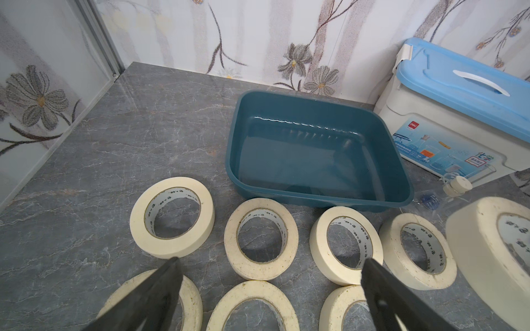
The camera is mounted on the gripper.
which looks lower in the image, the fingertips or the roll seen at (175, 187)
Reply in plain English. The fingertips are lower in the image.
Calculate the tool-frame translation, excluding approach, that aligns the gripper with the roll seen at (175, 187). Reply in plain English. You'd move 15.6 cm to the left and 8.5 cm down.
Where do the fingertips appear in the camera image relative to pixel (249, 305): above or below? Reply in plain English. The fingertips appear above pixel (249, 305) in the camera image.
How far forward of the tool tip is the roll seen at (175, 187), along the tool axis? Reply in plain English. Approximately 19.4 cm.
